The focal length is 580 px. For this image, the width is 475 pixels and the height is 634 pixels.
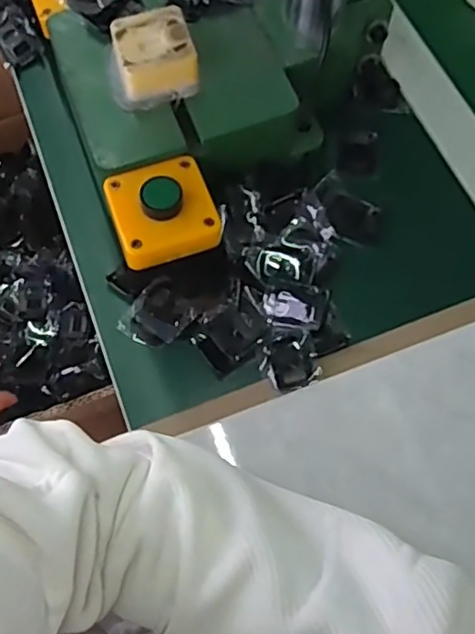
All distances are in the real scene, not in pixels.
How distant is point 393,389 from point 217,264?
147 millimetres

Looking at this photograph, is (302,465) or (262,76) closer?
(302,465)

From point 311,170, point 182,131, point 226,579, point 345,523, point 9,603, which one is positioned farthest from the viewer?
point 311,170

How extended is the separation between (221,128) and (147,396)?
0.648ft

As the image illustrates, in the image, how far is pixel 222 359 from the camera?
0.41m

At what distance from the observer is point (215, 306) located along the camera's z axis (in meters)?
0.42

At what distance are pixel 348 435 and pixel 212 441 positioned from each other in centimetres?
8.8

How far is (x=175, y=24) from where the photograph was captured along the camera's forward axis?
42.9cm

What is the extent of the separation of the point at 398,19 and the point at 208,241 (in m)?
0.28

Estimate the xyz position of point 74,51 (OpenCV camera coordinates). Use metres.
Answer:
(-0.128, -0.203, 0.449)

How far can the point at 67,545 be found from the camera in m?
0.25

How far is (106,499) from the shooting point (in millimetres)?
290

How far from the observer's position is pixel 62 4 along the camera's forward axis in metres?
0.47

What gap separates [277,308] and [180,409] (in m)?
0.10

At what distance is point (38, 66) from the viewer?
1.696 ft

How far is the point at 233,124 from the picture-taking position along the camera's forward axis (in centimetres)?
42.7

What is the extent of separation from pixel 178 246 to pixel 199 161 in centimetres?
6.8

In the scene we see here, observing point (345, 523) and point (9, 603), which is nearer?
point (9, 603)

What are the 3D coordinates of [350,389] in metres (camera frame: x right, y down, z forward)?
(0.072, 0.049, 0.397)

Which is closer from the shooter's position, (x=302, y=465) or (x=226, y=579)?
(x=226, y=579)

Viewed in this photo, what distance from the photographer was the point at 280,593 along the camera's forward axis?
27.5cm

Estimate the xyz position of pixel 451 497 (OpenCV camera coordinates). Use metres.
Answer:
(0.128, 0.112, 0.369)

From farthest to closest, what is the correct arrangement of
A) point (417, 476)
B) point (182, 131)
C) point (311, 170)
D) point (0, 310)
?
point (0, 310)
point (311, 170)
point (182, 131)
point (417, 476)
